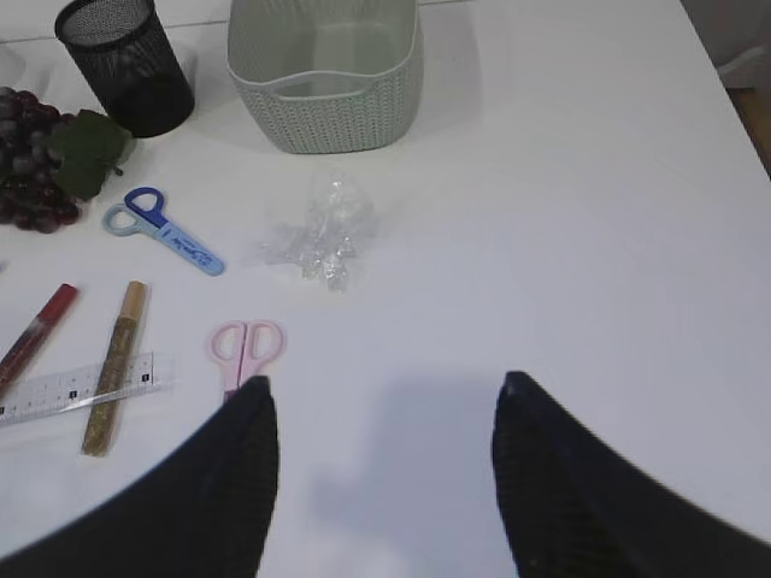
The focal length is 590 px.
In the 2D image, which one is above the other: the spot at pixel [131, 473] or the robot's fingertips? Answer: The robot's fingertips.
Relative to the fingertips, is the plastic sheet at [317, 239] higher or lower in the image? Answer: Higher.
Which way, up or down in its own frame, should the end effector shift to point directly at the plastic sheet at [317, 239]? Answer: Down.
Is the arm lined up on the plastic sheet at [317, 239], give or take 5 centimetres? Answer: No.
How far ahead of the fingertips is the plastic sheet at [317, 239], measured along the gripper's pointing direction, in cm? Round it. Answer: 35 centimetres.
